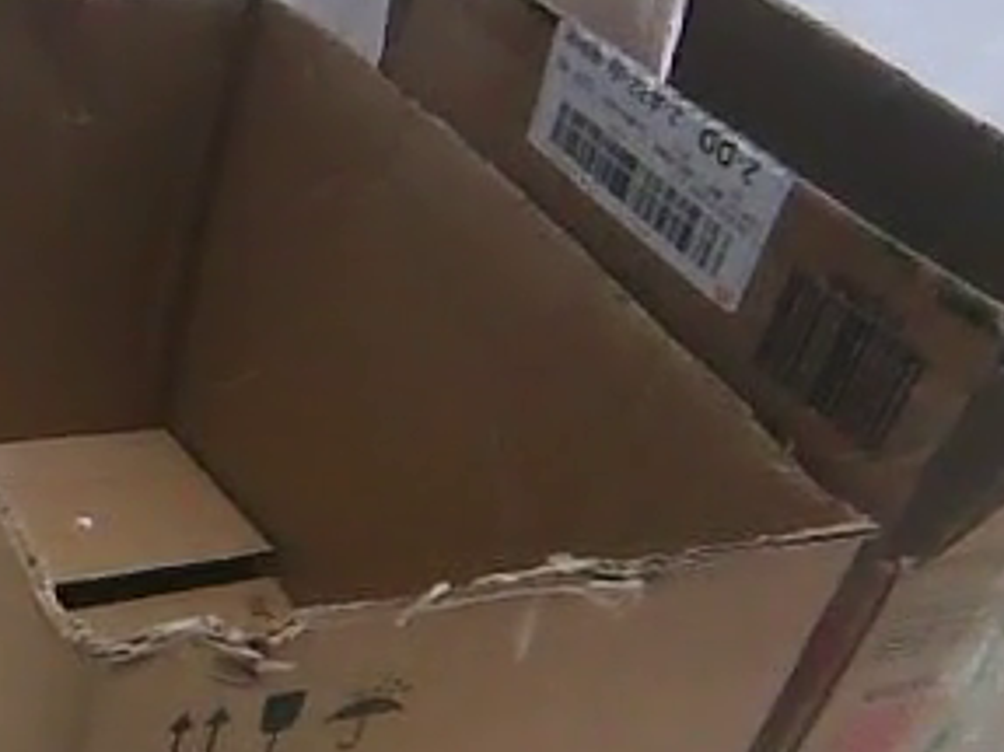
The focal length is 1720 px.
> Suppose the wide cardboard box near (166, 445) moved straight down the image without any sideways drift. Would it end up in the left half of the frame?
yes
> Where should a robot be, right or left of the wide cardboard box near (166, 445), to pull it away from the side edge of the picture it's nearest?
right
